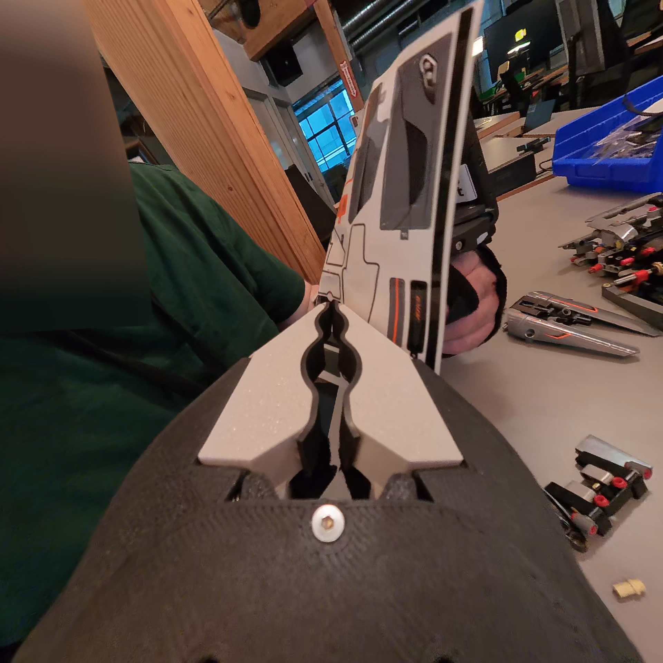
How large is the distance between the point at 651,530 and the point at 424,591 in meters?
0.206

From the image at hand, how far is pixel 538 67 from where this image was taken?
4633mm

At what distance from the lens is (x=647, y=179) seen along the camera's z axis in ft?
1.223

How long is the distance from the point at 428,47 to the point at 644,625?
0.895 feet

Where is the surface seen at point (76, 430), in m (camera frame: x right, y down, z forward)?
(-0.182, 0.070, 0.198)

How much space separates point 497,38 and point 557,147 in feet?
21.567

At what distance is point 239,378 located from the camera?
8.6 centimetres

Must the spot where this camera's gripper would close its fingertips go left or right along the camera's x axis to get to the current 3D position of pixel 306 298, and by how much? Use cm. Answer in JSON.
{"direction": "left", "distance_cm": 4.3}

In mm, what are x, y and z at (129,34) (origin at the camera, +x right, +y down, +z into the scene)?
(-383, -563, 527)

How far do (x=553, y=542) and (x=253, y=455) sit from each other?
6.1cm

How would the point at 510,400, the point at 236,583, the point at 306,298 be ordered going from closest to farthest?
1. the point at 236,583
2. the point at 510,400
3. the point at 306,298

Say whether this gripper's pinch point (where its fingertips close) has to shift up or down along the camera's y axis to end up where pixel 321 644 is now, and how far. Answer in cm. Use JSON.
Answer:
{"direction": "down", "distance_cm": 5.7}

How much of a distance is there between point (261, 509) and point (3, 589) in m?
0.235

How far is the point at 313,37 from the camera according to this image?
184.47 inches

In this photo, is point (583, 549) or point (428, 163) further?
point (583, 549)

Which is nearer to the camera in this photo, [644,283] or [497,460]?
[497,460]

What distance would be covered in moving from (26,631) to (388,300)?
289 mm

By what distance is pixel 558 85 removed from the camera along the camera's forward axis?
316.1 cm

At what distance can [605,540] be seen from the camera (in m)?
0.156

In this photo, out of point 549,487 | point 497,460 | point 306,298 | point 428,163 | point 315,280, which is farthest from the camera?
point 315,280

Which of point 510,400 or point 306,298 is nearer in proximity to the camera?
point 510,400

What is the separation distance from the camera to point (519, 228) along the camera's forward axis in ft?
1.622

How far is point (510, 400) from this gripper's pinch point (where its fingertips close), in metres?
0.201

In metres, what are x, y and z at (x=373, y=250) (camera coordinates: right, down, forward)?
(0.021, -0.040, 0.137)

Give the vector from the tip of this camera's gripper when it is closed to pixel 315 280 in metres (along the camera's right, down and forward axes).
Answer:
(-0.045, -0.124, 0.600)

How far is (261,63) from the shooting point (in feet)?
14.991

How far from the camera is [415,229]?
0.383 feet
